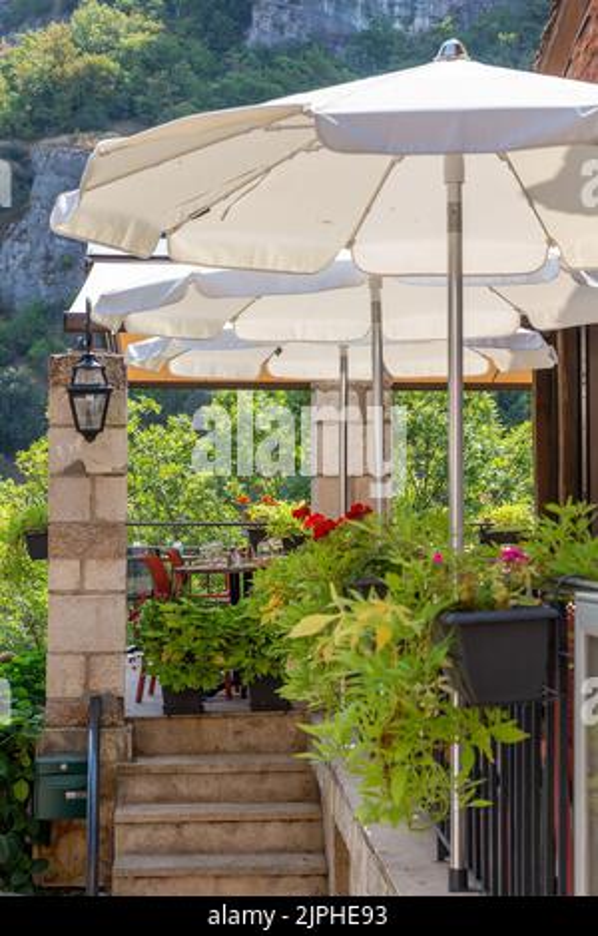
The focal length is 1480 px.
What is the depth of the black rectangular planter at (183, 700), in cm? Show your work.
Edges: (163, 701), (204, 701)
Actual size ~ 22.9 cm
Apparent size = 204 - 163 = 41 px
Distance = focal length * actual size / apparent size = 1480 * 22.9 / 41 = 826.6 cm
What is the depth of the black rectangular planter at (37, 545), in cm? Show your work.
Edges: (36, 530), (36, 560)
Actual size ~ 20.8 cm
Apparent size = 560 - 530 = 30 px
Distance = focal length * actual size / apparent size = 1480 * 20.8 / 30 = 1026.1 cm
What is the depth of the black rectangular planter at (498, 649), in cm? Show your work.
Edges: (440, 619), (558, 618)
Actual size ~ 27.0 cm
Apparent size = sqrt((558 - 440)**2 + (619 - 618)**2) = 118 px
Distance = focal length * actual size / apparent size = 1480 * 27.0 / 118 = 338.6 cm
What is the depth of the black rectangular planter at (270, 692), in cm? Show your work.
Edges: (249, 702), (290, 703)
Actual size ~ 23.1 cm
Apparent size = sqrt((290 - 249)**2 + (703 - 702)**2) = 41 px
Distance = focal length * actual size / apparent size = 1480 * 23.1 / 41 = 833.9 cm
